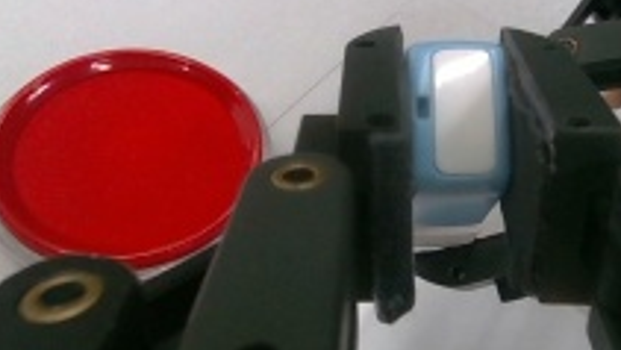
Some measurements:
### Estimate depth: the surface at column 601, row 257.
about 8.3 cm

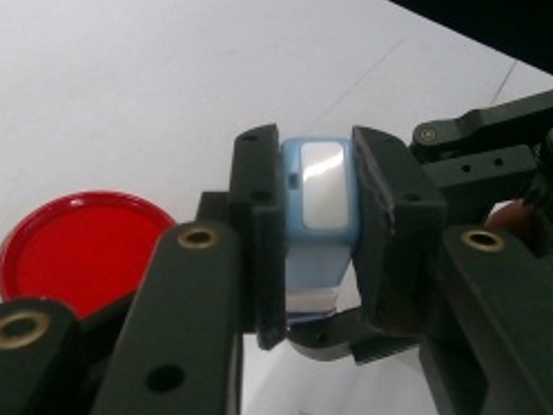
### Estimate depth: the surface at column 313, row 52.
about 38.6 cm

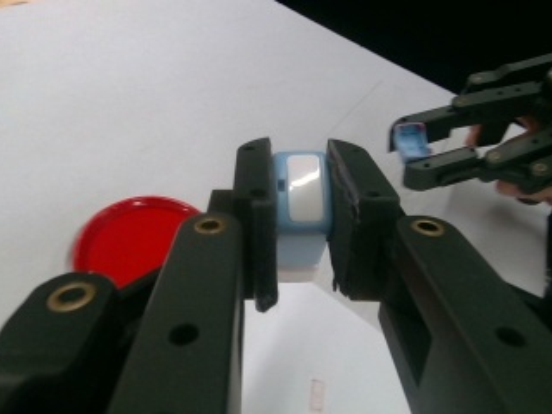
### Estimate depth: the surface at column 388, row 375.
about 19.8 cm

